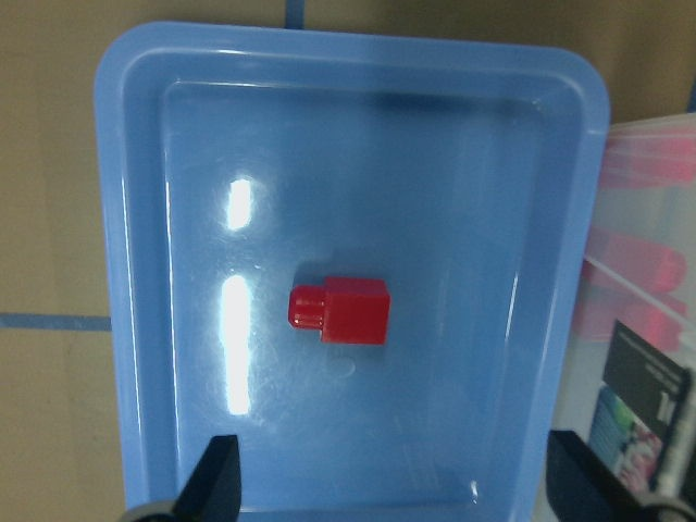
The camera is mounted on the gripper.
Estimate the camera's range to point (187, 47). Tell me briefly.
24.3 cm from the camera.
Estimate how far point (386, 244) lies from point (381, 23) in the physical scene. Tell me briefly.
Approximately 12.3 cm.
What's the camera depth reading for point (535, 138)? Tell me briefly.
Approximately 29.4 cm.
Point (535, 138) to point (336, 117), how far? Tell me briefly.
Roughly 11.6 cm.
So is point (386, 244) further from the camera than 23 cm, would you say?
Yes.
